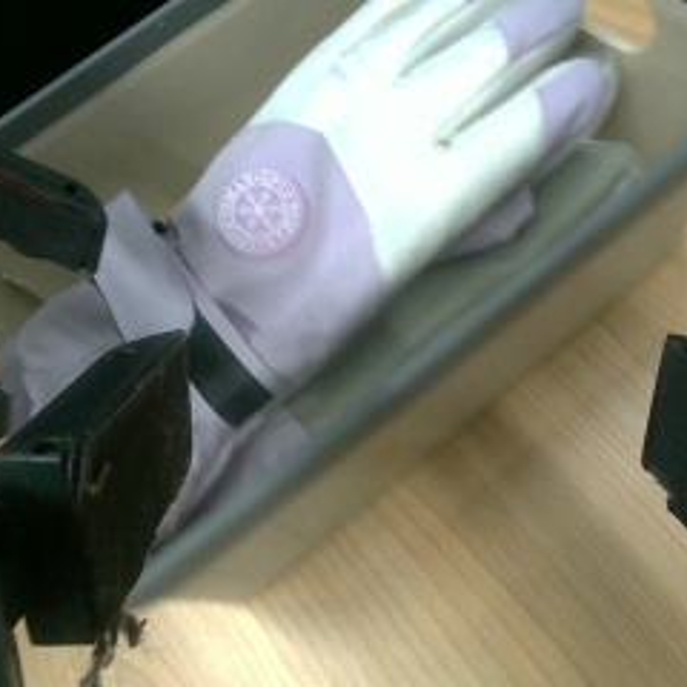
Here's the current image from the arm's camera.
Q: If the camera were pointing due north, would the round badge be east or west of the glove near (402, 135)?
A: West
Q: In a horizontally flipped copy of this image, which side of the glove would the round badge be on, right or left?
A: Right
